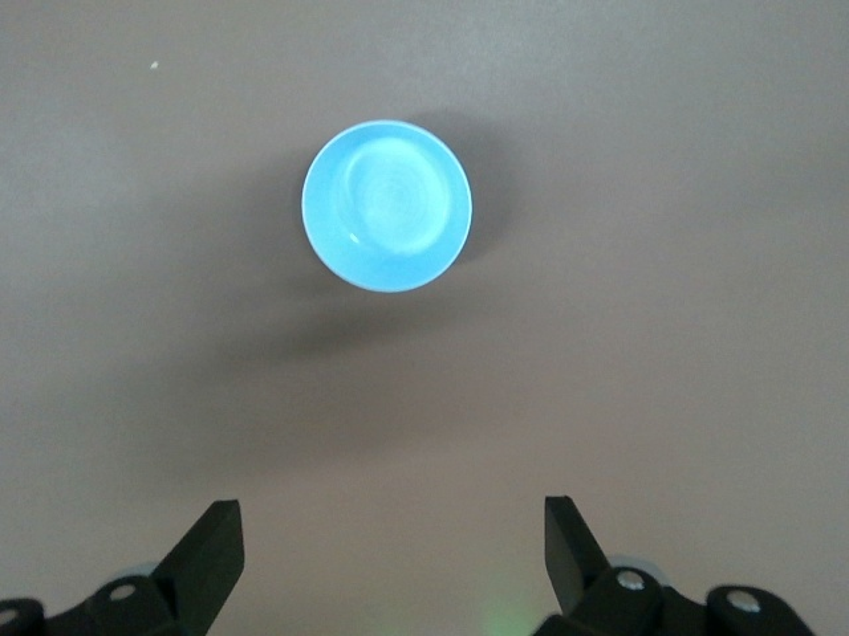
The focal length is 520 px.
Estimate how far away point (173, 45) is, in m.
0.361
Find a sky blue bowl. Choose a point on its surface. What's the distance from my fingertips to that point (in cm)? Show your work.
Where the fingertips would meet: at (394, 506), depth ≈ 16.4 cm
Sky blue bowl: at (388, 195), depth ≈ 40.2 cm
Ahead = object depth - fingertip depth = 40.2 - 16.4 = 23.8 cm
Right of the fingertips ≈ -2.0 cm
Down from the fingertips ≈ -15.7 cm
Total distance = sqrt(ahead^2 + right^2 + down^2) = sqrt(23.8^2 + (-2.0)^2 + (-15.7)^2) = 28.6 cm
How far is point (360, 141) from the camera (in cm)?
37.4
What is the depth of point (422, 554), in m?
0.540
